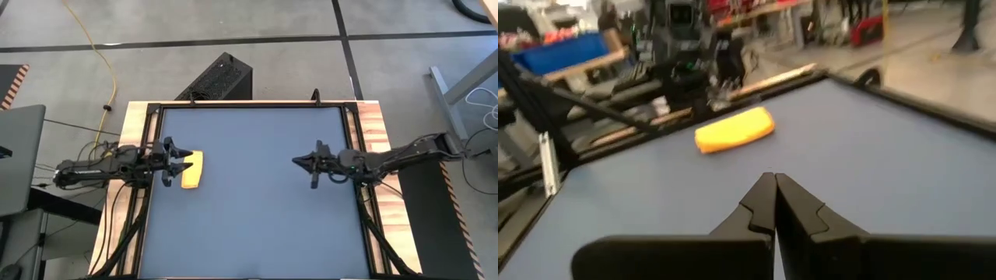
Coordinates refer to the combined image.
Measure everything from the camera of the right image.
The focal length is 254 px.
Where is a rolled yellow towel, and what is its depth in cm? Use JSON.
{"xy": [734, 129], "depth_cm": 55.5}
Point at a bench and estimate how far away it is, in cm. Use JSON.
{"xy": [887, 162], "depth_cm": 38.6}
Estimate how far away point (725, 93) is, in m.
0.70
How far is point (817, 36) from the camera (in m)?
4.48
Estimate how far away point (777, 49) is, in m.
4.79
